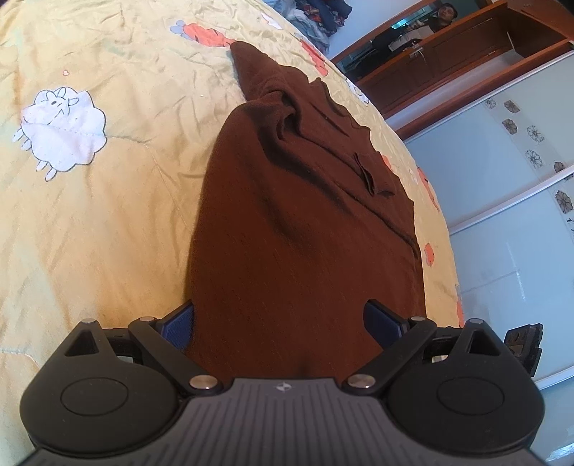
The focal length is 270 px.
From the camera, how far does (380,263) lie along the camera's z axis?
0.324 meters

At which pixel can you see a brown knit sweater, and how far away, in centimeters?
[301,229], 23.2 centimeters

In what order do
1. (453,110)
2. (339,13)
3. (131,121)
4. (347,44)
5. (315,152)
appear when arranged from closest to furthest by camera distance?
(131,121) → (315,152) → (453,110) → (339,13) → (347,44)

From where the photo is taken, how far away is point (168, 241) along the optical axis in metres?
0.149

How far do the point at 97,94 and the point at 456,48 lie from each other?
2.963 metres

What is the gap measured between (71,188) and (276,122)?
0.182m

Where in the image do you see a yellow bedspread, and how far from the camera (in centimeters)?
(108, 215), 12.6 centimeters

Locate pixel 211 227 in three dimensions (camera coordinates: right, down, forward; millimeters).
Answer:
(-46, -8, 169)

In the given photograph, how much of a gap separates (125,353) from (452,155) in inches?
63.42

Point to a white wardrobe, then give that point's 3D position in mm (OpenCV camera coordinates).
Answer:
(502, 215), at (954, -103, 869)

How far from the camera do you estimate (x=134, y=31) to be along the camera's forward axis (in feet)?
0.575

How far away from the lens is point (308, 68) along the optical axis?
0.456 m

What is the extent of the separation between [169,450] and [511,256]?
1.206 meters

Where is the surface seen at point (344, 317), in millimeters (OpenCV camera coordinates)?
(58, 72, 237)

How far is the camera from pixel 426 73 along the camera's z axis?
6.651ft

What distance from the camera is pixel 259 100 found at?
22.8 centimetres

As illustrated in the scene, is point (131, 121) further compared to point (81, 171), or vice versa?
point (131, 121)

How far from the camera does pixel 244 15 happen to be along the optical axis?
1.176ft

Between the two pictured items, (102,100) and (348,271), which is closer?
(102,100)

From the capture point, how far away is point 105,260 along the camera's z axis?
0.388 ft
